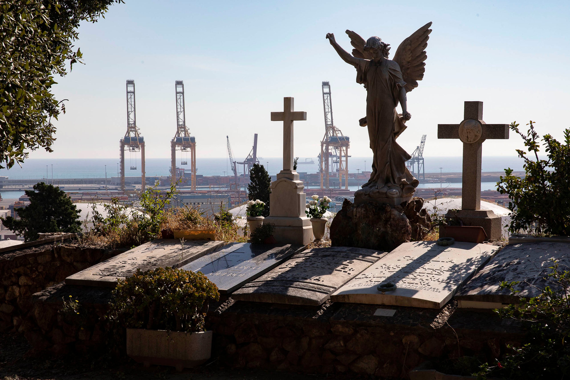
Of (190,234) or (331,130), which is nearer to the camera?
(190,234)

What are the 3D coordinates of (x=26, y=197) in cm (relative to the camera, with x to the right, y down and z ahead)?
(-3183, 91, 6281)

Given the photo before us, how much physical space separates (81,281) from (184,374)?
6.95 feet

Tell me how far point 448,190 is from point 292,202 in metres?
33.1

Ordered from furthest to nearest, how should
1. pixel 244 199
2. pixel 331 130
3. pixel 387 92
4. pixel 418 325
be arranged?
pixel 331 130 > pixel 244 199 > pixel 387 92 > pixel 418 325

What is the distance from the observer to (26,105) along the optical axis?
5152 millimetres

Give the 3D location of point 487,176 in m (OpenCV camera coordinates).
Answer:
(26.59, -1.81, 66.81)

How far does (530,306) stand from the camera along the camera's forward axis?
4.05 meters

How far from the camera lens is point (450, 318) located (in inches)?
186

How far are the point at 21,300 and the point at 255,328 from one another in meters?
4.47

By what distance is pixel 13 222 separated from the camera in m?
15.8

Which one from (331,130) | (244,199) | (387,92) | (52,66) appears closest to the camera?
(52,66)

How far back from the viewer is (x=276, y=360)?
5.22 metres

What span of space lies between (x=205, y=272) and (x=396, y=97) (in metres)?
3.72

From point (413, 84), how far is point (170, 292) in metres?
4.91

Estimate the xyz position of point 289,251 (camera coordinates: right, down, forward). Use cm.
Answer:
(7, 87, 717)

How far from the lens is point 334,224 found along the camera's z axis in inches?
296

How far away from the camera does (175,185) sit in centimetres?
856

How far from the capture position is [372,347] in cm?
491

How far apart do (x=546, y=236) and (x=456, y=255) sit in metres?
1.17

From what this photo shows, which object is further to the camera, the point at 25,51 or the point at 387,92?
the point at 387,92

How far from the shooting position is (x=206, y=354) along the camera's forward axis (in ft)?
17.0

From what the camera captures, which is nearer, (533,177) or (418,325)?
(418,325)
